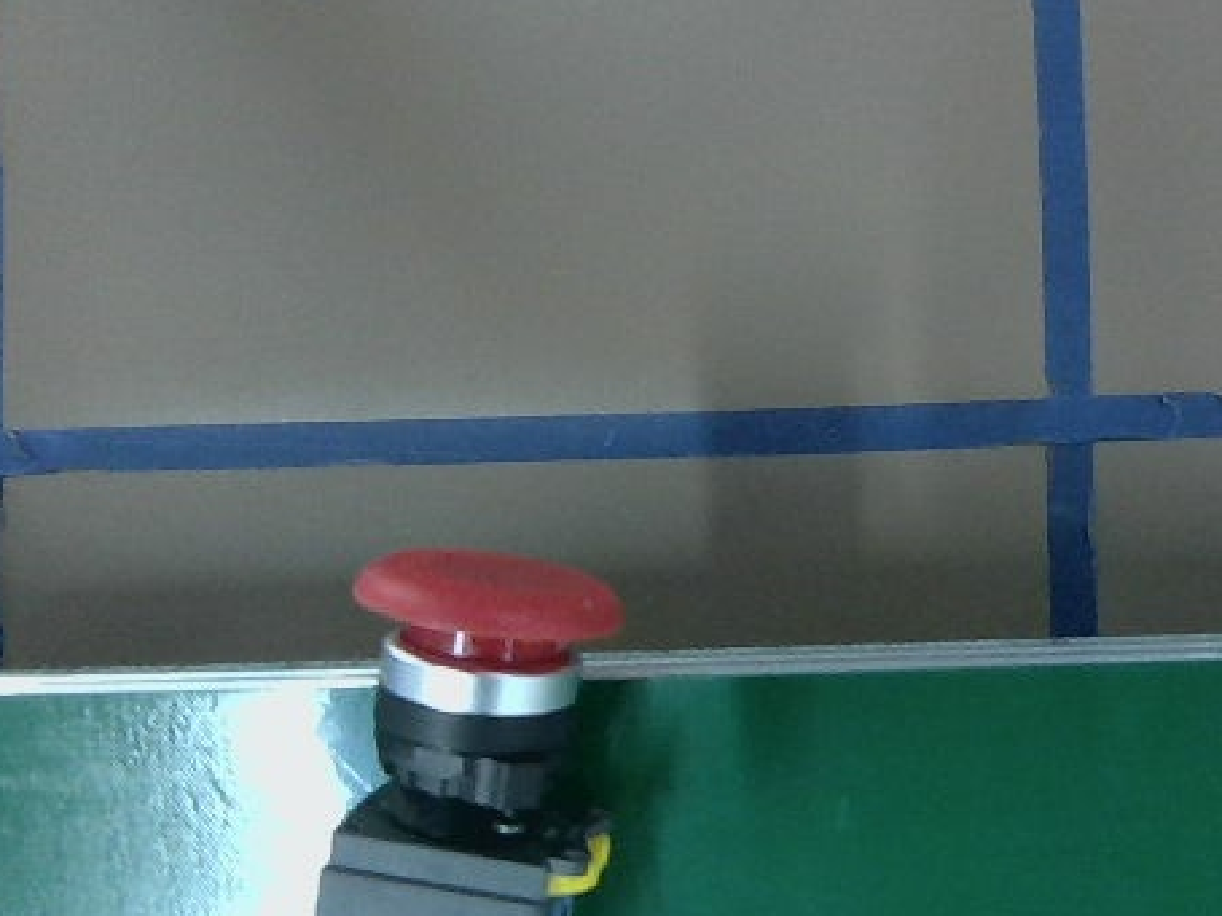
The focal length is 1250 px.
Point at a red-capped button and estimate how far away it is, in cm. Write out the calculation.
Pixel: (471, 605)
Opposite edges: (355, 596), (622, 624)
Apparent size = sqrt((622 - 355)^2 + (624 - 596)^2) = 268 px
Real size ≈ 4.3 cm
Distance from the camera = focal length * real size / apparent size = 1250 * 4.3 / 268 = 20.1 cm
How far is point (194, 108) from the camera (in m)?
0.280
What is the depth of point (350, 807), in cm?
20.7
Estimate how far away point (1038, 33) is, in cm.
27.0
